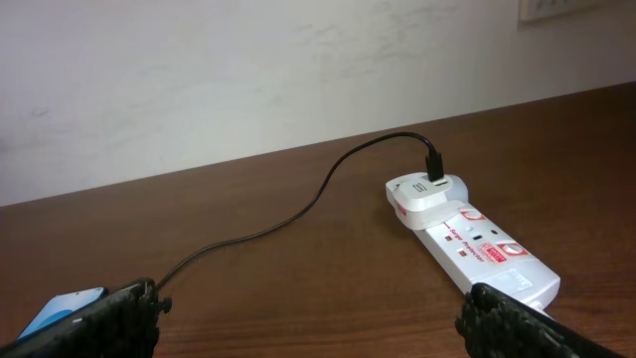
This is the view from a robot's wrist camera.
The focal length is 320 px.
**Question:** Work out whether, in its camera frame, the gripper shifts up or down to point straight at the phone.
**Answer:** down

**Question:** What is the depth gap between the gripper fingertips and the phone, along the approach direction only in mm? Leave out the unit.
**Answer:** 201

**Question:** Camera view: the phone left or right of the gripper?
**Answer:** left

